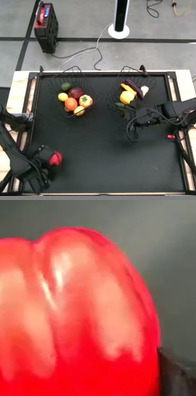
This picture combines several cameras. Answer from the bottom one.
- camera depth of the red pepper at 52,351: 87 millimeters.
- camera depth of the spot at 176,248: 203 millimeters.
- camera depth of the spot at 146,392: 96 millimeters.
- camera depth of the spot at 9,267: 91 millimeters.
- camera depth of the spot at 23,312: 86 millimeters.
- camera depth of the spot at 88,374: 89 millimeters.
